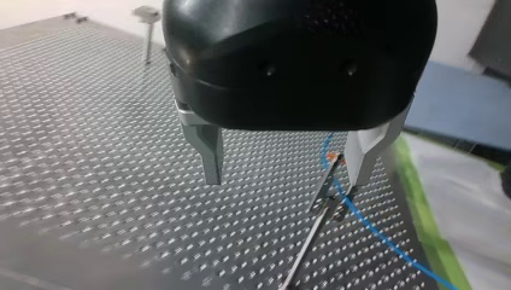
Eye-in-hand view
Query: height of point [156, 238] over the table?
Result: 0.0 cm
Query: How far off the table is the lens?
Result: 28.5 cm
